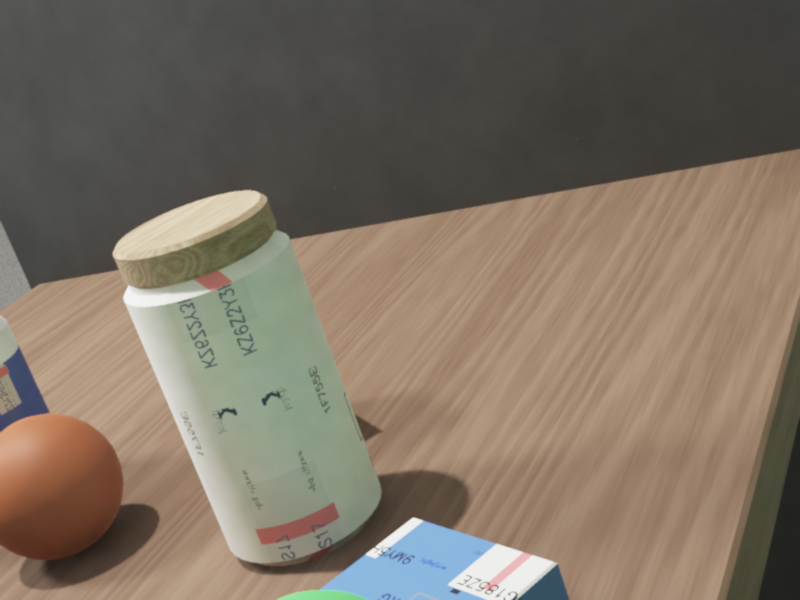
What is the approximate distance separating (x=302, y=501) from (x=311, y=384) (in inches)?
1.84

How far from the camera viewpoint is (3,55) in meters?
0.98

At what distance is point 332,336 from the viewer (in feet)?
2.38

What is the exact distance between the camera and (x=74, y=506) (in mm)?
536

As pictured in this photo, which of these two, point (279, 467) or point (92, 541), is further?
point (92, 541)

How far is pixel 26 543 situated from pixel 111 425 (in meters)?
0.17

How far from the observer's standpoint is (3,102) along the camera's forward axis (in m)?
1.00

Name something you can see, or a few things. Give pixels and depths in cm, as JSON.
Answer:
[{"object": "jar", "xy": [249, 377], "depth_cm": 46.1}]

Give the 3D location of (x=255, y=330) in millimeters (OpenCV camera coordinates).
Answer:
(-54, 11, 458)

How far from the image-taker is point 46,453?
536 mm

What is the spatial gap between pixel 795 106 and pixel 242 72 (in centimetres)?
39.3

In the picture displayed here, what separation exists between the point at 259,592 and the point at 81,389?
0.34 m

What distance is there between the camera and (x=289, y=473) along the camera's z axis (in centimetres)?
47.5

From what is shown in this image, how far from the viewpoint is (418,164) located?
0.88 metres

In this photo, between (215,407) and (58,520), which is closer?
(215,407)

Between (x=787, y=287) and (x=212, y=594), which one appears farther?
(x=787, y=287)

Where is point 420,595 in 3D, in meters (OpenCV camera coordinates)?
(0.007, 0.095, 0.394)

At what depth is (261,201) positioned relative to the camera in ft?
1.54
